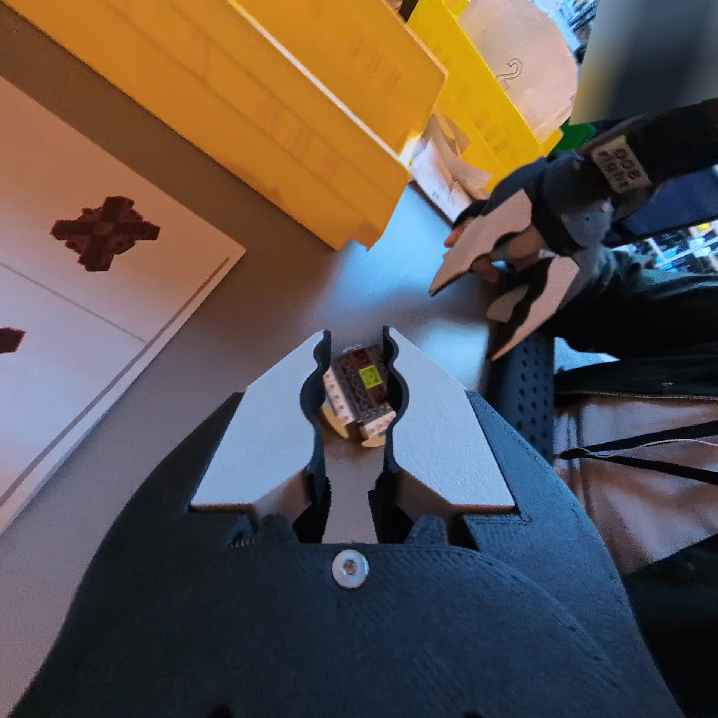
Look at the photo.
What's the camera-distance offset of the spot at (x=380, y=285) beyond the build at (x=359, y=388)? Use a full sentence.
=> The extra depth of the spot at (x=380, y=285) over the build at (x=359, y=388) is 6.9 centimeters.
What's the camera-distance offset of the spot at (x=82, y=315) beyond the spot at (x=273, y=471)? Use a full sentence.
=> The extra depth of the spot at (x=82, y=315) over the spot at (x=273, y=471) is 8.5 centimeters.
What's the camera-distance offset of the spot at (x=600, y=422) beyond the spot at (x=695, y=429)? Use a full sentence.
=> The extra depth of the spot at (x=600, y=422) over the spot at (x=695, y=429) is 7.7 centimeters.
At what distance from the camera does the spot at (x=656, y=644) appear? Use a full sentence.
=> The camera depth at the spot at (x=656, y=644) is 22.3 centimeters.
Depth of the spot at (x=568, y=192) from the viewer? Use a full sentence.
=> Looking through the camera, the spot at (x=568, y=192) is about 22.6 centimeters away.
Estimate, in the real 3D scene, the distance from the spot at (x=600, y=422) to the build at (x=359, y=388). Use a full sentence.
=> The spot at (x=600, y=422) and the build at (x=359, y=388) sit about 33.6 centimeters from each other.
